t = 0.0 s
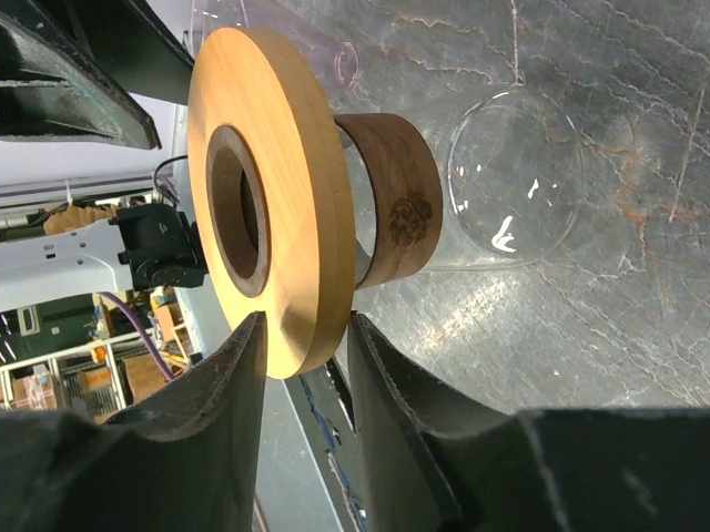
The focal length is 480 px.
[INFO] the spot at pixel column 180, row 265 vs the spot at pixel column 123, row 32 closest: The spot at pixel column 123, row 32
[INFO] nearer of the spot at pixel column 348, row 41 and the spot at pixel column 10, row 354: The spot at pixel column 348, row 41
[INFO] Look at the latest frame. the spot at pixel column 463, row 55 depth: 255mm
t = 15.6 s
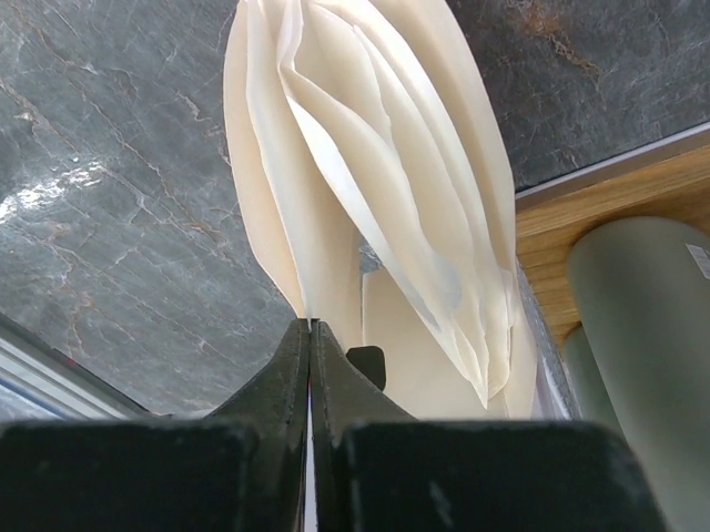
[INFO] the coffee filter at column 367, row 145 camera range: 141mm
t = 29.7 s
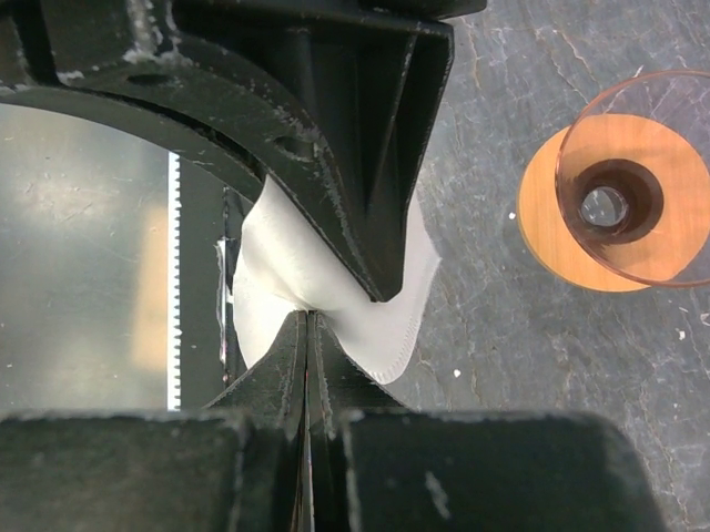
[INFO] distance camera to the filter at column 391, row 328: 169mm
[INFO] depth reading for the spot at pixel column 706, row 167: 325mm
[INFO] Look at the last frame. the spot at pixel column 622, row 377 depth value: 466mm
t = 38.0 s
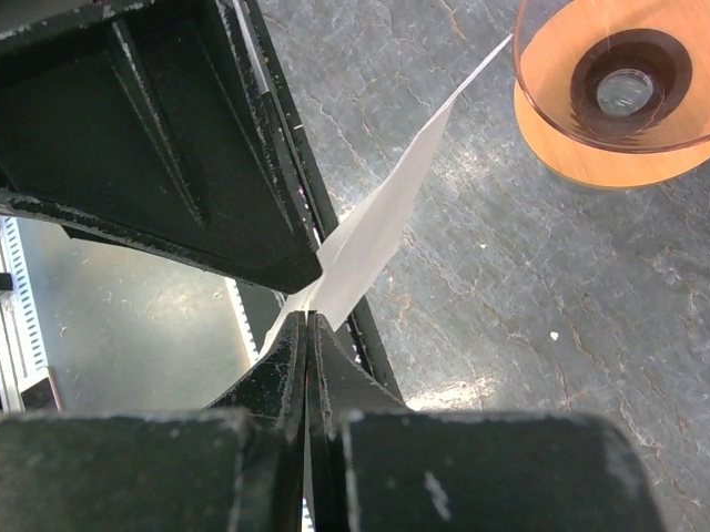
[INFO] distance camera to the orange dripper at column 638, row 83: 303mm
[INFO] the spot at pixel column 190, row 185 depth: 113mm
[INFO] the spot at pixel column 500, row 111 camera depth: 451mm
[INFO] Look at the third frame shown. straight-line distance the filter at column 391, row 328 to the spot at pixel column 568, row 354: 362mm
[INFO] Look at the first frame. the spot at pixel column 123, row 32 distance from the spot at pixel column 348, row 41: 178mm
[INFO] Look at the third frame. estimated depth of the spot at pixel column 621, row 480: 33mm
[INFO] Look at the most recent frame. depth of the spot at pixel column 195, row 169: 114mm
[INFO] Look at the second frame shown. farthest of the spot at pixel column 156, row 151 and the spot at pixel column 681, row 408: The spot at pixel column 156, row 151
